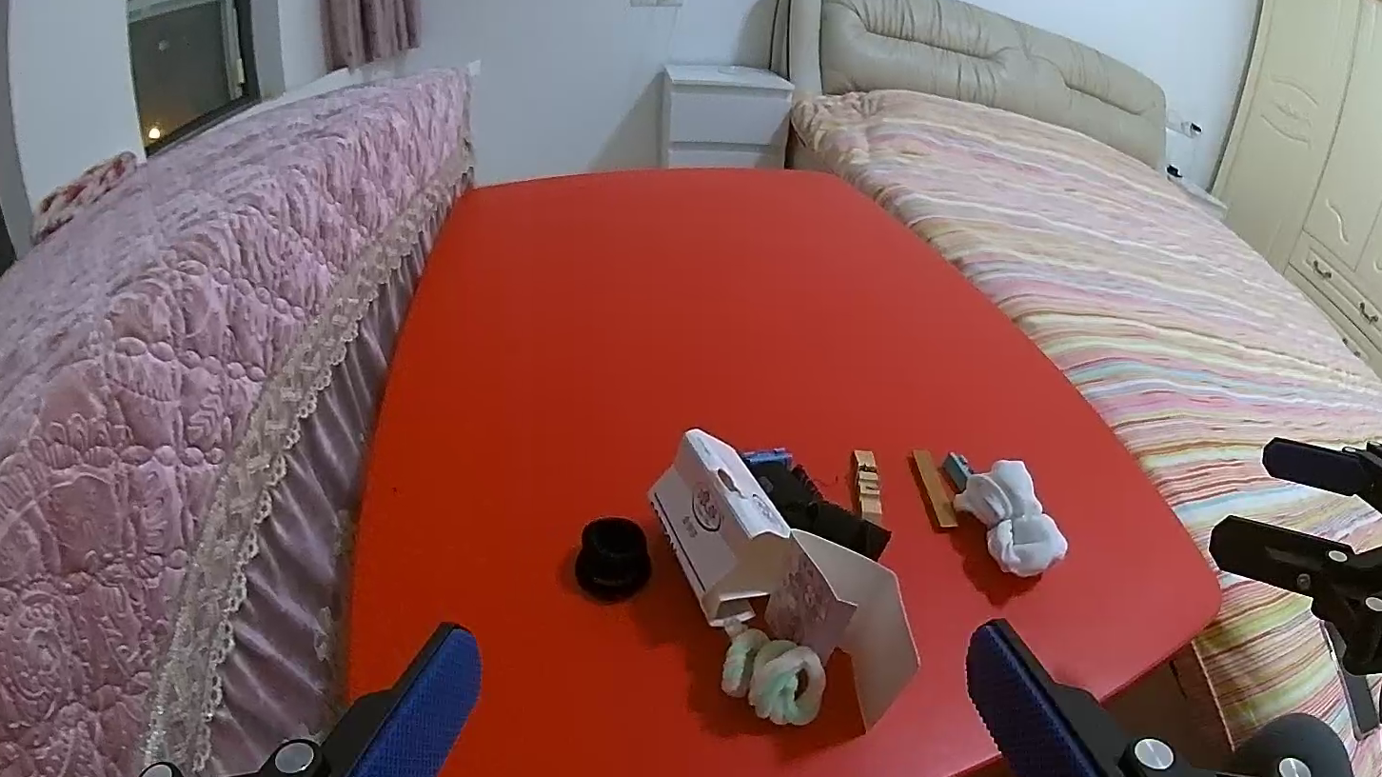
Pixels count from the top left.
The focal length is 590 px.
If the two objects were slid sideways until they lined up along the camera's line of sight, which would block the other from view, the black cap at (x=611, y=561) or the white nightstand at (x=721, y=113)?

The black cap.

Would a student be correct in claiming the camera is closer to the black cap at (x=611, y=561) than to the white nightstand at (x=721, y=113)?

Yes.

